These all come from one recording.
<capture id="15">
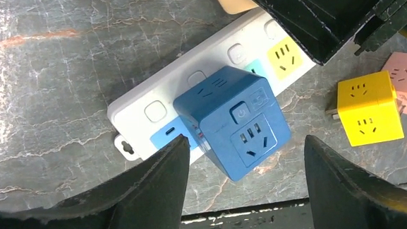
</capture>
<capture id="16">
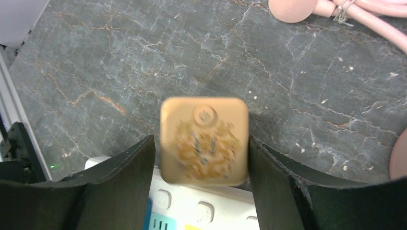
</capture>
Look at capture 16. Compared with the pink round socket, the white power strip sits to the left in the photo.
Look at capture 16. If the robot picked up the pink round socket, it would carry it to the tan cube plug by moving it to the left in the frame.
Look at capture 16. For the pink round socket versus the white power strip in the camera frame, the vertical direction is up.
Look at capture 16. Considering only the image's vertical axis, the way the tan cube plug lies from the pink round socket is down.
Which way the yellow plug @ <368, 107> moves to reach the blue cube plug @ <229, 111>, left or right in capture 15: left.
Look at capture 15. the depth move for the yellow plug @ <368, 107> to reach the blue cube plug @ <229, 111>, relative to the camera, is closer
